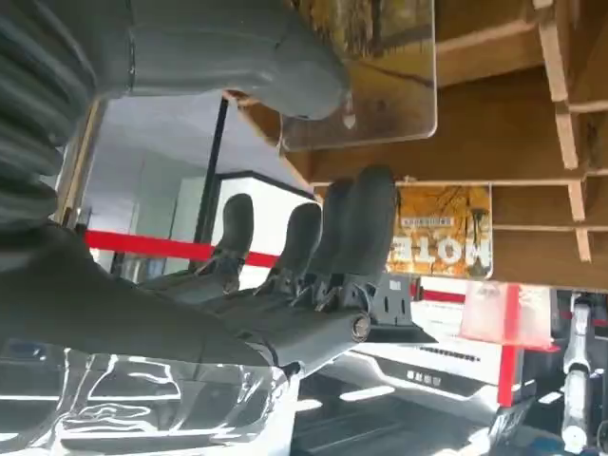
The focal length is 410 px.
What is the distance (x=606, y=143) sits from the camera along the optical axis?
0.390ft

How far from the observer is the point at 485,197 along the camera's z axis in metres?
0.154

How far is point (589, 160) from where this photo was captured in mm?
120

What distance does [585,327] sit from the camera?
166.7 cm

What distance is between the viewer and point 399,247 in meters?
0.177

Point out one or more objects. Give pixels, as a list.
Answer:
- card (371,72)

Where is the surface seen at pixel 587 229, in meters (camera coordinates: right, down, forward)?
(0.099, 0.000, 0.136)

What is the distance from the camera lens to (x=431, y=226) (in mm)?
168

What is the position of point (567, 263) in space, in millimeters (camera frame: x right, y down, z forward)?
(108, 15, 159)

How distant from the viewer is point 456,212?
6.35 inches

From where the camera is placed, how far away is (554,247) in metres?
0.163
